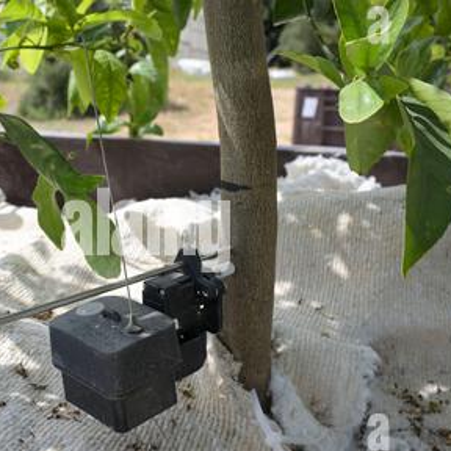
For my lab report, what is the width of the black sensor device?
Around 3.3 inches.

